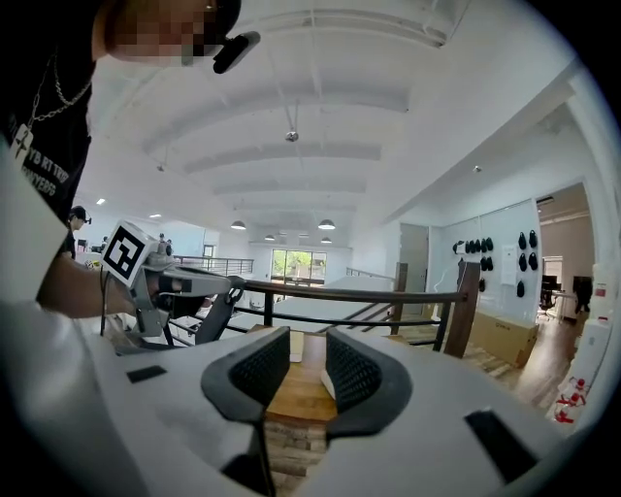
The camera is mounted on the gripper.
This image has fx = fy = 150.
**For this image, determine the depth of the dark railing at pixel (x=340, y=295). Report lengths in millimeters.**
940

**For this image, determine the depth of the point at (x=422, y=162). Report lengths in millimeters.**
1370

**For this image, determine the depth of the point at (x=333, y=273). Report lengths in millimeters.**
6295

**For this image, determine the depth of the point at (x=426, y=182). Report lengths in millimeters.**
1357

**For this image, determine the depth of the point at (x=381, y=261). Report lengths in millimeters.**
3434

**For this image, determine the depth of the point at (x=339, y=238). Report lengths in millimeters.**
6432

